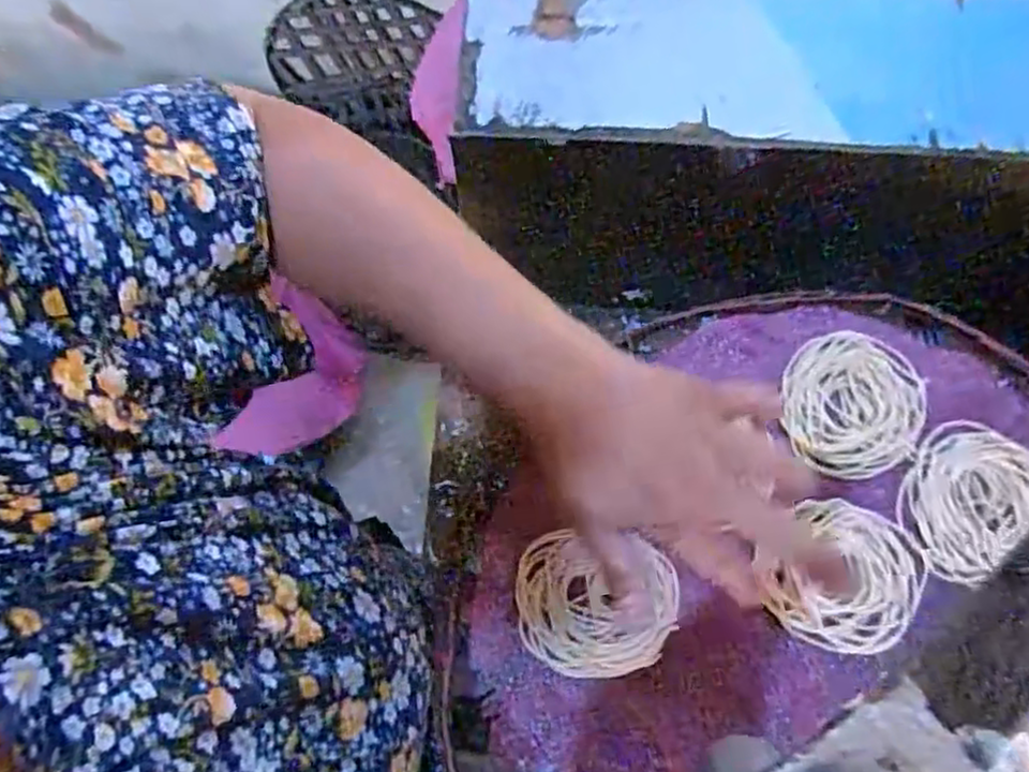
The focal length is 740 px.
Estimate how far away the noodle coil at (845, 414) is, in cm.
39.7
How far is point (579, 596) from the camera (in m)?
0.36
